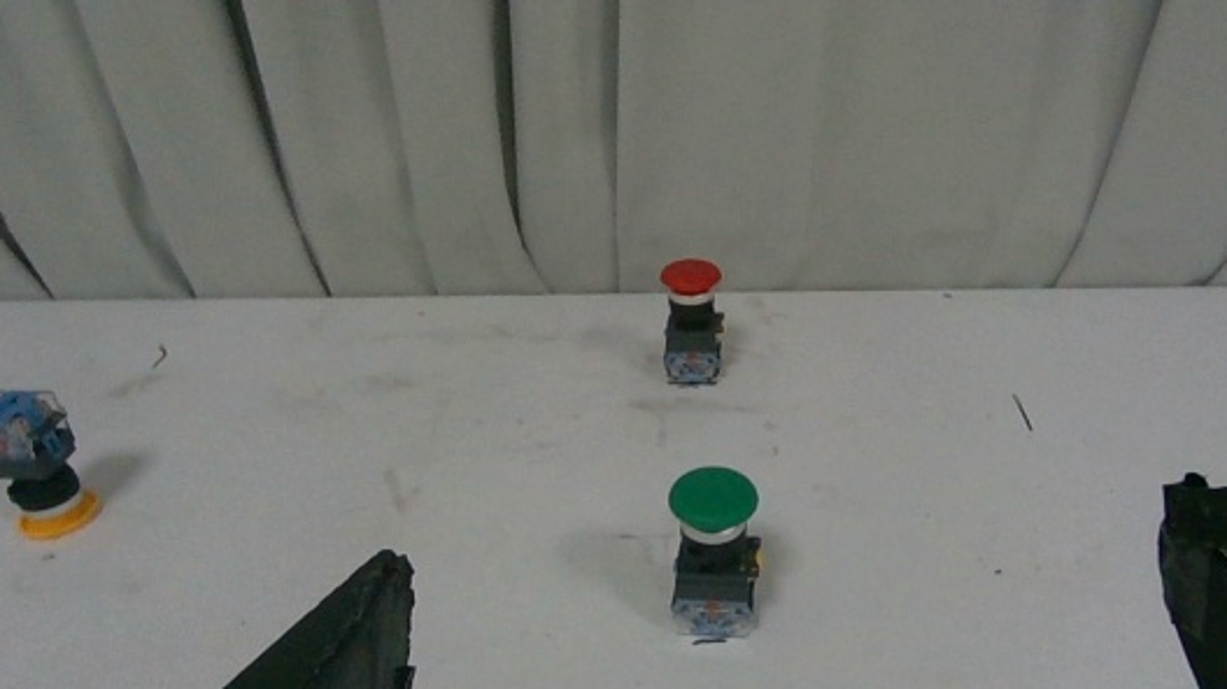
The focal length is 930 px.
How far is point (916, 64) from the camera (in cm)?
59.8
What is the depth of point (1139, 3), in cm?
58.3
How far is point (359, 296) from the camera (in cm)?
72.3
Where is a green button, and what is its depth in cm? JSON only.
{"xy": [713, 499], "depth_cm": 39.6}
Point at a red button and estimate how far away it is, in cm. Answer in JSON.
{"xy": [688, 278], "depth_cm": 57.6}
